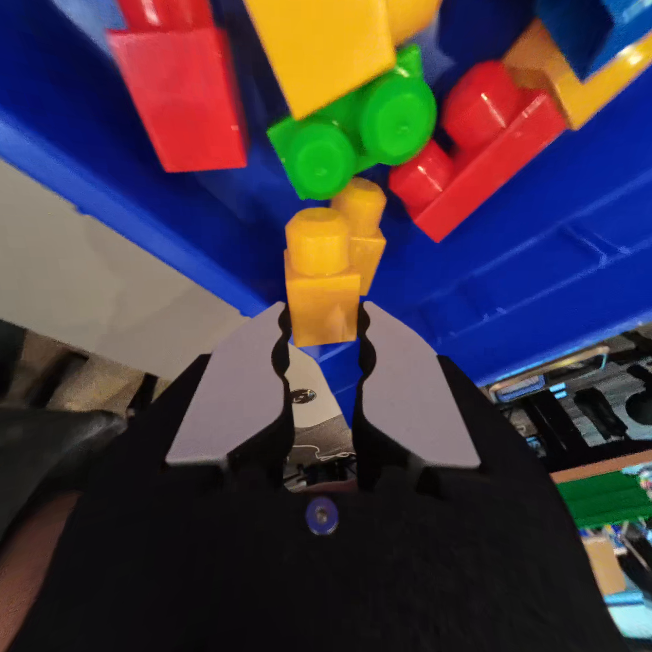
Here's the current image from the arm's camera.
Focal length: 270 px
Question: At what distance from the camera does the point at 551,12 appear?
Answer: 8.8 centimeters, roughly.

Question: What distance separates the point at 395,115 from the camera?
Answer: Its depth is about 9.7 centimeters.

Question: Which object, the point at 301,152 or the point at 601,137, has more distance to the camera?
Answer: I'd go with the point at 601,137.

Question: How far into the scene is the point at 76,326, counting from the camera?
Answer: Roughly 20.3 centimeters from the viewpoint.

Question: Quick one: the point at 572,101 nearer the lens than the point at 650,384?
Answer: Yes

